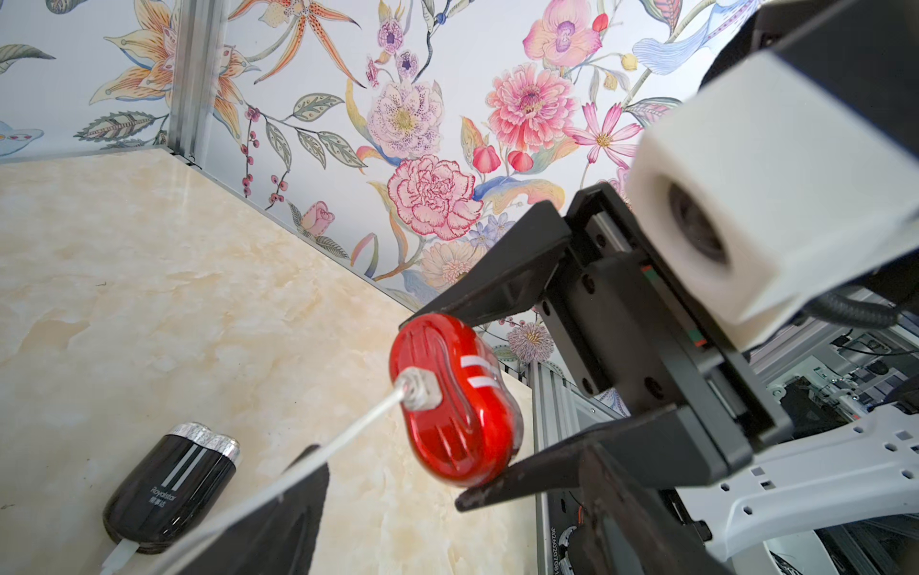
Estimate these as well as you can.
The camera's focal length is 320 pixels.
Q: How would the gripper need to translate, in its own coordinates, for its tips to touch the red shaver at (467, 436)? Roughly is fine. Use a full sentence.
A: My fingers reach the red shaver once I move 0 centimeters right, 1 centimeter up and 0 centimeters forward.
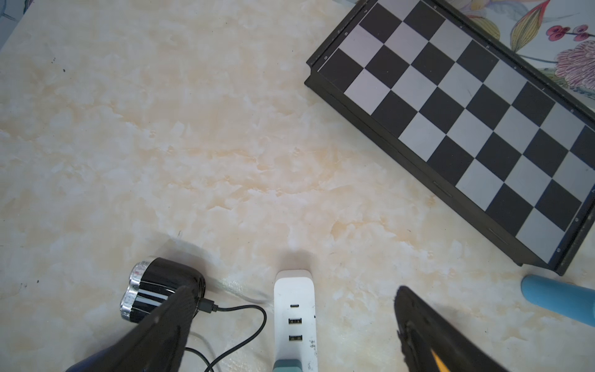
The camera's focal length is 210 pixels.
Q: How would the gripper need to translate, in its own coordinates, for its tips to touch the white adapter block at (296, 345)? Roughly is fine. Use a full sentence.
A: My fingers reach the white adapter block once I move 0 centimeters right, 13 centimeters down and 5 centimeters forward.
